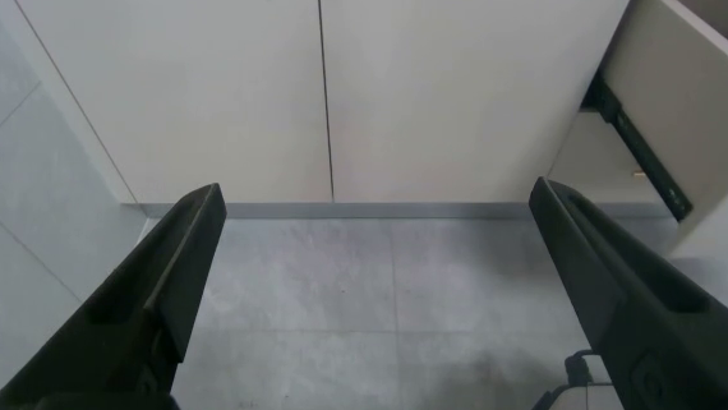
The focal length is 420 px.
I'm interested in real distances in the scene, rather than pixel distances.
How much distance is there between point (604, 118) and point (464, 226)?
0.41 metres

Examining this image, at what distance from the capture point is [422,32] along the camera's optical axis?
612 mm

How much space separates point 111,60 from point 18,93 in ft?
0.49

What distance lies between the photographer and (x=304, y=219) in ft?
3.35

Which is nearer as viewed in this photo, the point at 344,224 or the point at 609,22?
the point at 609,22

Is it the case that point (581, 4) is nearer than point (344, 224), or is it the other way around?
point (581, 4)

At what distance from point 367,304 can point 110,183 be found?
59.6 centimetres

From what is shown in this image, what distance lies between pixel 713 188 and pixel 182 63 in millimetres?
731

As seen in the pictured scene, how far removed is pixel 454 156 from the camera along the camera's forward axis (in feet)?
2.64

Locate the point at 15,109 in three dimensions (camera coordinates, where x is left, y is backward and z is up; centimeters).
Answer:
(53.4, -61.6, 14.7)

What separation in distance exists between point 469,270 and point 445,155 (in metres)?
0.28

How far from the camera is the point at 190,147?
2.551 ft

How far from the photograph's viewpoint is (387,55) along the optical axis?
2.101 feet

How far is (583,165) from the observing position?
0.82 meters

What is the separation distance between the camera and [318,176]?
0.84m

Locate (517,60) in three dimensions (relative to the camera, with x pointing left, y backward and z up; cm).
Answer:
(-23.7, -64.8, 22.2)

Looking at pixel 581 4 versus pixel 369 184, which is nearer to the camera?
pixel 581 4

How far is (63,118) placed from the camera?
71.7 cm

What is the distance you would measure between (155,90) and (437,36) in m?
0.46

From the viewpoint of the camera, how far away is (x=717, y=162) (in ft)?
1.55

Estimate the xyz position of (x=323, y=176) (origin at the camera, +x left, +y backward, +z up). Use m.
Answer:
(0.080, -0.842, 0.057)
